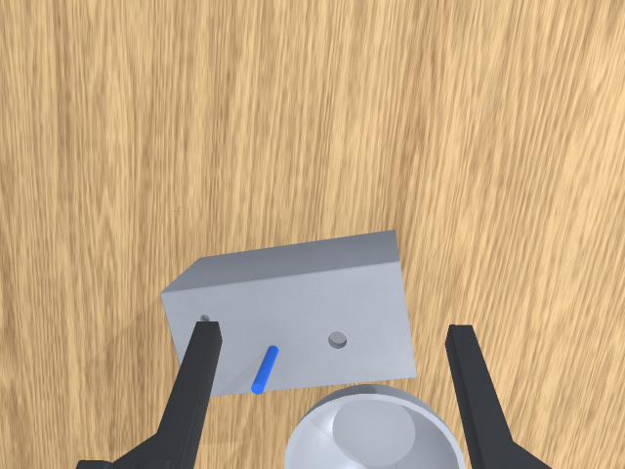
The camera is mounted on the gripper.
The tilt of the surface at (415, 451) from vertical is 53 deg.
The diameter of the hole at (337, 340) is 0.008 metres.
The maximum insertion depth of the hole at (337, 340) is 0.004 metres.
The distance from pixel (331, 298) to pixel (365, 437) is 0.110 metres.
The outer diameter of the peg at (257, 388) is 0.005 metres.
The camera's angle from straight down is 17 deg.
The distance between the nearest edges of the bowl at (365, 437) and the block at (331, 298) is 0.014 metres.
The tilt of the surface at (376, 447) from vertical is 90 deg.
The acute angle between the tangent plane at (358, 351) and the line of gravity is 90 deg.
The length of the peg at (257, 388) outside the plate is 0.029 metres.
